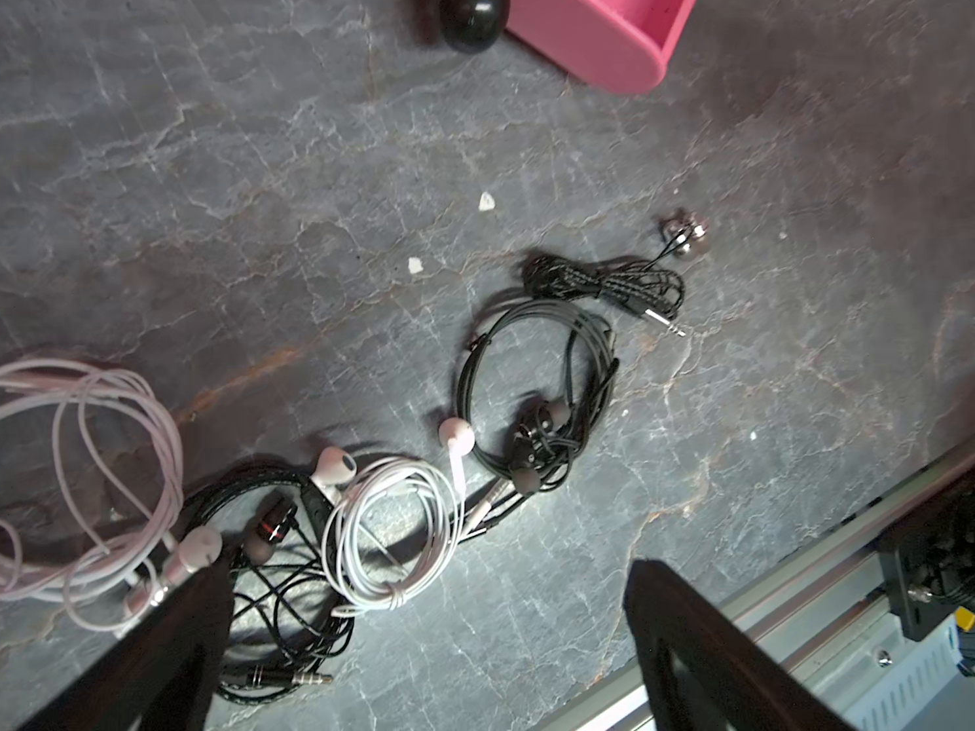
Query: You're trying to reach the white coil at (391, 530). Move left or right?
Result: Left.
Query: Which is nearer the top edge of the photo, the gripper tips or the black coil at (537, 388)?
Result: The black coil at (537, 388).
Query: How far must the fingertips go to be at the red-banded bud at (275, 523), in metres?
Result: Approx. 0.093 m.
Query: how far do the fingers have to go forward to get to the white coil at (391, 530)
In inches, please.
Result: Approx. 2.9 in.
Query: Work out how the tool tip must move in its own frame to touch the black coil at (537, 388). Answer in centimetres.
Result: Right 5.3 cm, down 3.4 cm, forward 12.3 cm.
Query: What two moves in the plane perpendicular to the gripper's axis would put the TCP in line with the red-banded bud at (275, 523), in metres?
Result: Left 0.058 m, down 0.047 m.
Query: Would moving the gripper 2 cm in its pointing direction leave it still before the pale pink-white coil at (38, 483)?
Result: Yes.
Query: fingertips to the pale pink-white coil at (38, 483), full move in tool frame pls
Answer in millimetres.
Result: Left 134 mm, down 22 mm, forward 51 mm.
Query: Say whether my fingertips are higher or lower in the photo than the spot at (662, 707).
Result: Higher.
